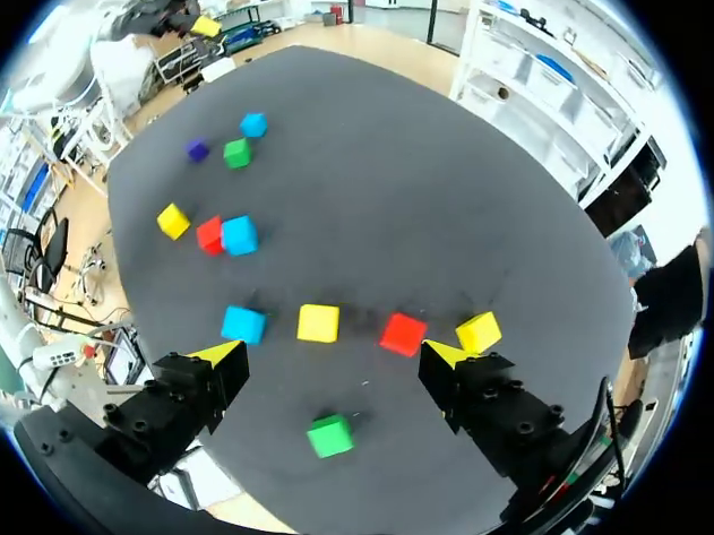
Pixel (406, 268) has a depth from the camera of 24.8 centimetres.
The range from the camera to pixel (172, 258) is 24.6 centimetres.
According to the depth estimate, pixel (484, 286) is 24.3 centimetres from the camera.
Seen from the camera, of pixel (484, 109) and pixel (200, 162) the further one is pixel (484, 109).
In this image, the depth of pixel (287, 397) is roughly 20.1 centimetres.
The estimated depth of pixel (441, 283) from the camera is 24.4 centimetres.
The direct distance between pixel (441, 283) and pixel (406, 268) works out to 4.1 centimetres.
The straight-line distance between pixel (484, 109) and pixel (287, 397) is 168.1 centimetres.
